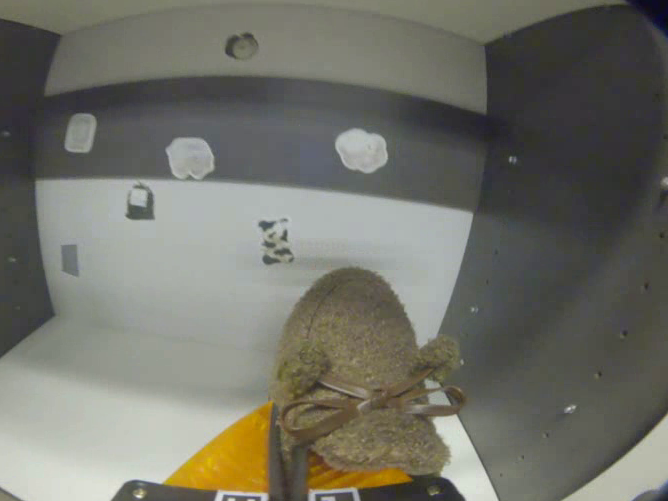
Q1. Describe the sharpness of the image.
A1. The image is somewhat soft and grainy, with little fine detail on the back wall.

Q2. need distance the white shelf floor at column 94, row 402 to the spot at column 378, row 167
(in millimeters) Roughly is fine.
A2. Just about 362 mm.

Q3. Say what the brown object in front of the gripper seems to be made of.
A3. Fuzzy, fleecy fabric

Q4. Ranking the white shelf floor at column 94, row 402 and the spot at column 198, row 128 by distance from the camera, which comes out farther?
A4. The spot at column 198, row 128 is farther.

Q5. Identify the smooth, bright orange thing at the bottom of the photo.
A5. It looks like part of the gripper, probably one of its fingers.

